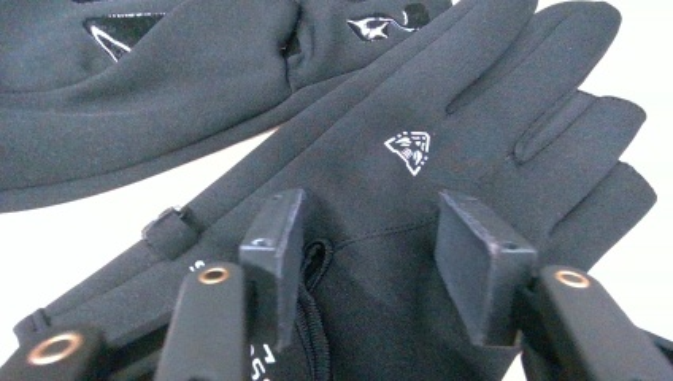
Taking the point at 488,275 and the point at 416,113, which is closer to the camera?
the point at 488,275

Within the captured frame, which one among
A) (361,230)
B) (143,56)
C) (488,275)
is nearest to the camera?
(488,275)

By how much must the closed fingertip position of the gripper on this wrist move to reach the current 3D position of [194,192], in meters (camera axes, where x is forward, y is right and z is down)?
(0.004, -0.057, -0.006)

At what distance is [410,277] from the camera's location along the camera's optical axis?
0.285 ft

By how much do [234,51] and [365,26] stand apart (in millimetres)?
50

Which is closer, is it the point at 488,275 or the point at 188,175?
the point at 488,275

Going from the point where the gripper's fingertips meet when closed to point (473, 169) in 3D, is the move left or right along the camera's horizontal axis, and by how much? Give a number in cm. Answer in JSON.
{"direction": "right", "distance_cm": 3.0}

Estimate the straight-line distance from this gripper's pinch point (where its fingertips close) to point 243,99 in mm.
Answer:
53

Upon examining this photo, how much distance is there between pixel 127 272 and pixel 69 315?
0.055 feet

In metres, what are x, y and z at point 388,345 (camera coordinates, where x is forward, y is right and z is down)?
(0.081, 0.012, 0.037)

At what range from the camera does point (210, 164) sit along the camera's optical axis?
120 mm

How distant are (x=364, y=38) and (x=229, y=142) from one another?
0.195ft

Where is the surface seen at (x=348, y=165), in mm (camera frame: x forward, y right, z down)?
(95, 3, -7)

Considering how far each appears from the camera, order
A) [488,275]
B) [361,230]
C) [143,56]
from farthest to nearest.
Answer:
[143,56]
[361,230]
[488,275]

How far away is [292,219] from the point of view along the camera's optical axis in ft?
0.25

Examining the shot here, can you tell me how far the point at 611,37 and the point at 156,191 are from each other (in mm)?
180

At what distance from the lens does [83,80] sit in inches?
4.66

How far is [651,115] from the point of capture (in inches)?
5.21

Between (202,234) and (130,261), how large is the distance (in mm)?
22

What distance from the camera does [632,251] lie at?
0.12 m

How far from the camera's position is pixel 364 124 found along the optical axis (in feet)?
0.32

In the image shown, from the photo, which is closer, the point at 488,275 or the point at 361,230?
the point at 488,275

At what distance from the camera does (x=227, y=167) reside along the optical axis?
119 millimetres

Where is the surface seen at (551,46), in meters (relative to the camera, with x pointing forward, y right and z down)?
(0.116, 0.073, -0.049)

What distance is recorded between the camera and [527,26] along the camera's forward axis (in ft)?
0.42

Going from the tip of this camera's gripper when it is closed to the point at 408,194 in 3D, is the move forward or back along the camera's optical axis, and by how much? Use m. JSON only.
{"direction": "back", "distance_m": 0.019}

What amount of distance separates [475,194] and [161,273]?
8.6 cm
